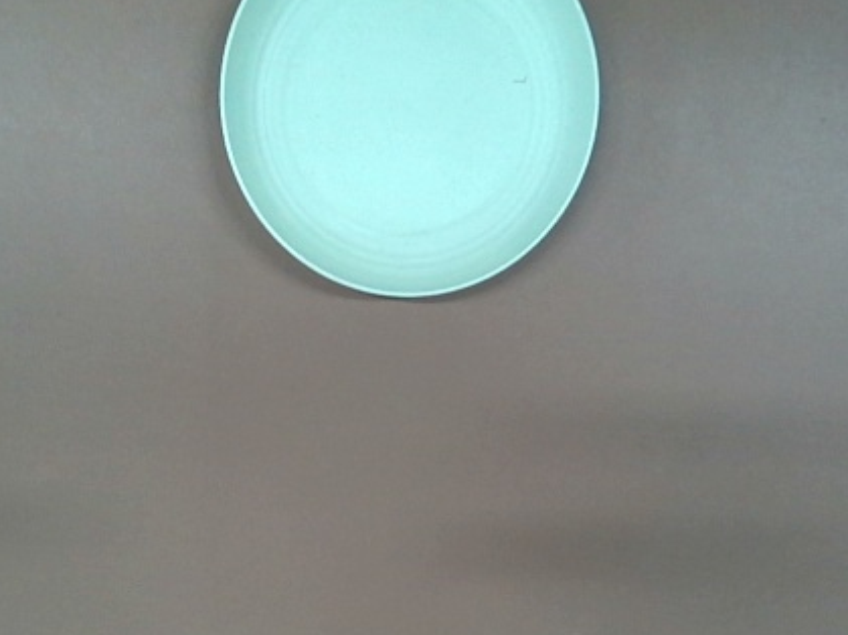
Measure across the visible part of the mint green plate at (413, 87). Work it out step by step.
Real size ~ 22.6 cm
Edge pixels: (223, 122), (596, 122)
Size in the image = 596 - 223 = 373 px
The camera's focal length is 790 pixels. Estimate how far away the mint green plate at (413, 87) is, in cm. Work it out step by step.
Depth = focal length * real size / size in the image = 790 * 22.6 / 373 = 47.9 cm
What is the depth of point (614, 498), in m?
0.55
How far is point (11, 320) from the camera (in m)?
0.52
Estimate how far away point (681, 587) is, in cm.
57.0
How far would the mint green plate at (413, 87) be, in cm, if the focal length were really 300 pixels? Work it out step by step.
Depth = focal length * real size / size in the image = 300 * 22.6 / 373 = 18.2 cm
